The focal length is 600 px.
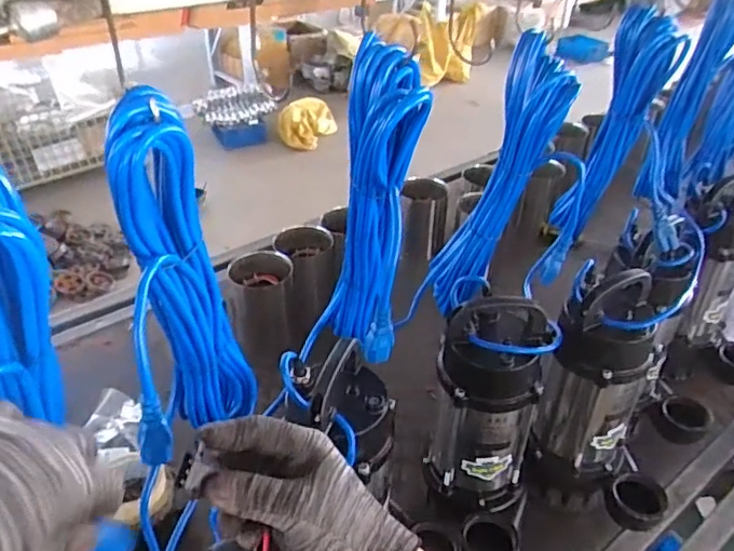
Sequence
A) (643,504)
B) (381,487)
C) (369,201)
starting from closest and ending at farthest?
(369,201)
(381,487)
(643,504)

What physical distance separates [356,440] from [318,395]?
6.2 cm

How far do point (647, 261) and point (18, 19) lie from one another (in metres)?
0.790

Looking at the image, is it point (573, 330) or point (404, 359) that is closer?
point (573, 330)

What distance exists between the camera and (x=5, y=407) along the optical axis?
348mm

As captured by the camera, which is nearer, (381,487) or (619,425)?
(381,487)

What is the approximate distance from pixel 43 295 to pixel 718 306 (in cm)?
110.1

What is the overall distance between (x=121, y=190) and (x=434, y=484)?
24.55 inches

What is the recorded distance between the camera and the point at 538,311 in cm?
71.0

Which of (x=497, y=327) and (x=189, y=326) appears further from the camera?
(x=497, y=327)

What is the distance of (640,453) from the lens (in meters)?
1.029

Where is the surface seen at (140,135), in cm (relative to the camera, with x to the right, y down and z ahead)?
(-14.9, -9.2, 39.9)

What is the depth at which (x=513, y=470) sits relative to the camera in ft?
2.744

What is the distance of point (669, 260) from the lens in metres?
0.864

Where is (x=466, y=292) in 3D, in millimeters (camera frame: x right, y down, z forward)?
(133, 22, 806)

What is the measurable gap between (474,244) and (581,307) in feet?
0.501

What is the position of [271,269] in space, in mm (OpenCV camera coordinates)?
(-184, -11, 1166)

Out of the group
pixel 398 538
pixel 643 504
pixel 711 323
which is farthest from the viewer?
pixel 711 323

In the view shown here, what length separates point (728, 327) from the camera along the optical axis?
3.896 ft

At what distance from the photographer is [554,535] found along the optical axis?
0.906 metres

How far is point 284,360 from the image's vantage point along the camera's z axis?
0.623 metres

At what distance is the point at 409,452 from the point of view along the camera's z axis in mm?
1027

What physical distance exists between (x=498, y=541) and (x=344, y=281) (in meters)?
0.412
